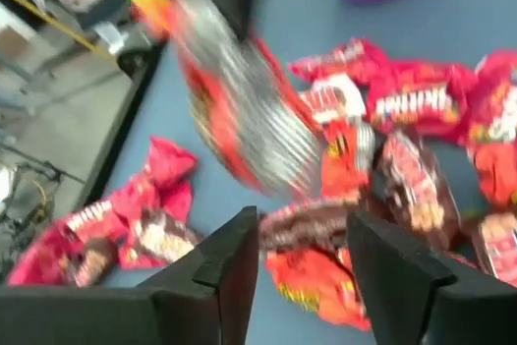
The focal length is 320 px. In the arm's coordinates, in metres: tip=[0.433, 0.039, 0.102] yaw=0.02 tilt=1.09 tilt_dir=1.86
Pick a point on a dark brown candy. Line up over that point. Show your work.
Dark brown candy: at (420, 199)
Going straight down, the gripper lands at: (367, 298)
Error right in the picture ≈ 0.040 m
Error up in the picture ≈ 0.041 m
Picture right, in the arm's axes = (cos(yaw), sin(yaw)) = (cos(0.02), sin(0.02)) = (1.000, 0.020)
Picture up, in the arm's axes = (-sin(yaw), cos(yaw)) = (-0.020, 1.000)
Move = error right × picture right + error up × picture up = 0.040 × (1.000, 0.020) + 0.041 × (-0.020, 1.000) = (0.039, 0.042) m
Target = tip + move = (0.433, 0.039) + (0.039, 0.042) = (0.472, 0.081) m
Distance to move = √(0.039² + 0.042²) = 0.057 m
Already lined up (within 0.02 m)? 0.057 ≥ 0.02, so no
